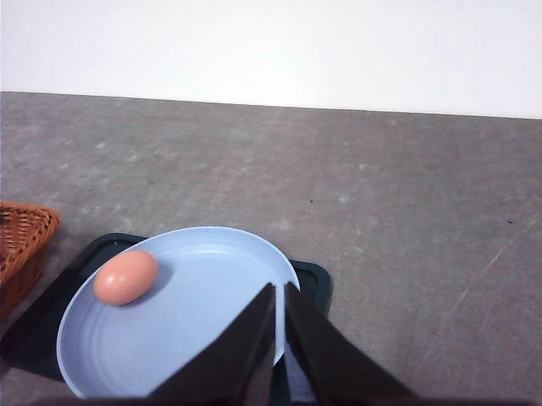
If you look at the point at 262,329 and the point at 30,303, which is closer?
the point at 262,329

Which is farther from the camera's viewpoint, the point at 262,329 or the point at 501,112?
the point at 501,112

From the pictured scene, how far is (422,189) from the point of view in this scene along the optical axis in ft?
1.622

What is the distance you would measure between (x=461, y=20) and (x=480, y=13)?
2.7cm

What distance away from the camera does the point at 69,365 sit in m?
0.287

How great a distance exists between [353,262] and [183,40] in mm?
539

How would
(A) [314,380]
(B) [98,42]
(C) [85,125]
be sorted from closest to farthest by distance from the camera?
1. (A) [314,380]
2. (C) [85,125]
3. (B) [98,42]

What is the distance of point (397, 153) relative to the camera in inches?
22.51

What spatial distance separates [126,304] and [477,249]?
1.163ft

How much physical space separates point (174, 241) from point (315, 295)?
0.156 m

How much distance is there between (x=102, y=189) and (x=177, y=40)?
33.8 cm

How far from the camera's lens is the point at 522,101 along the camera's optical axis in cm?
62.5

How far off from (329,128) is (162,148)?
10.94 inches

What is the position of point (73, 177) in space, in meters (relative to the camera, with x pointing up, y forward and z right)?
(0.036, 0.559, -0.298)

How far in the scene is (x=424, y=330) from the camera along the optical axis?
1.082 ft

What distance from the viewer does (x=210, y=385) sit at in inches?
2.68

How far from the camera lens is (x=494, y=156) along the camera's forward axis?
1.803 ft

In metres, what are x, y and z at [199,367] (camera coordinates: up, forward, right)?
(-0.032, 0.074, -0.015)

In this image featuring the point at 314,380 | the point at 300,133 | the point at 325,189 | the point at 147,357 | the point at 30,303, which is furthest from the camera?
the point at 300,133

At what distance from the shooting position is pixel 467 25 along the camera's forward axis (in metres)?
0.582

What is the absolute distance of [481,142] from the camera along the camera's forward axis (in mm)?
583

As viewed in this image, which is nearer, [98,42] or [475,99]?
[475,99]

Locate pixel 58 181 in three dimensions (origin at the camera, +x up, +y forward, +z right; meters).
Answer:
(0.030, 0.552, -0.315)
